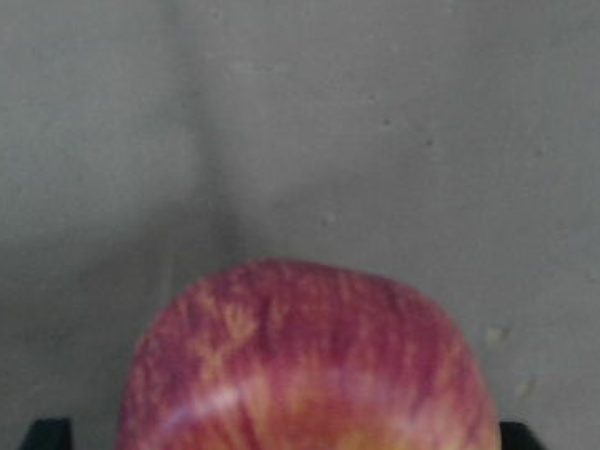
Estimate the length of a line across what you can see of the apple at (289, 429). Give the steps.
True size ≈ 5.6 cm
Edges: (119, 429), (497, 429)
Size in the image = 497 - 119 = 378 px
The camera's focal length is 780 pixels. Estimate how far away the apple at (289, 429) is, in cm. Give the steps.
Depth = focal length × true size / size in the image = 780 × 5.6 / 378 = 11.6 cm
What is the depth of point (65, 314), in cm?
16.6
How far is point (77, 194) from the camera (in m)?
0.160
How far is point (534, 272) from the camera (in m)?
0.163
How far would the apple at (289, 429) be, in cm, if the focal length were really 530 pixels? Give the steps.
Depth = focal length × true size / size in the image = 530 × 5.6 / 378 = 7.9 cm
